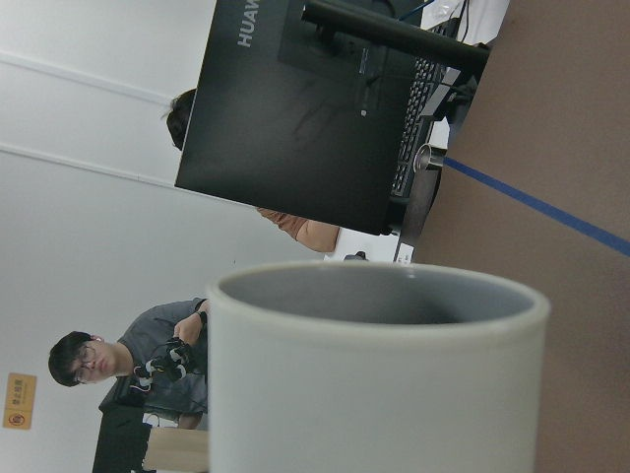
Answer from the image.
How far away does the spot at pixel (346, 101) sit from the point where this was shot, in meters? Tell me briefly.
It's 0.68 m away.
How far away does the spot at pixel (123, 116) sit from the point where this was shot, in meters? Tell me briefly.
It's 2.28 m away.
How far away does the spot at pixel (167, 40) sit from the point where this was shot, in meters? Tell me briefly.
It's 2.22 m away.
